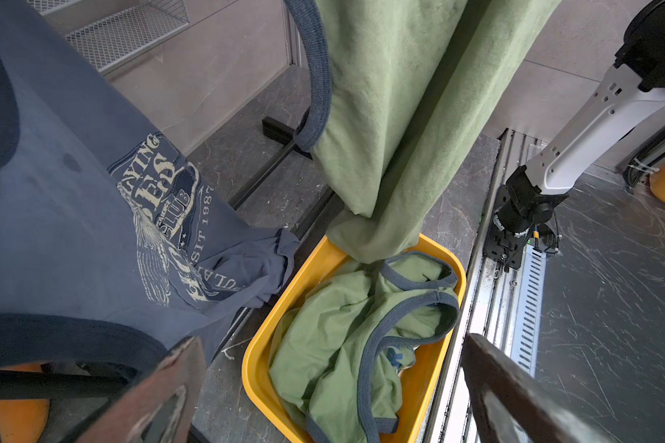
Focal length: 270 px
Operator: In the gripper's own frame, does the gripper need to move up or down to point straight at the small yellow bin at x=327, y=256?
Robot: Down.
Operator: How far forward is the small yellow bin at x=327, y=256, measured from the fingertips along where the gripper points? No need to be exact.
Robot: 35 cm.
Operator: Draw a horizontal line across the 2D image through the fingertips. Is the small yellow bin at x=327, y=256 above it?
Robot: Yes.
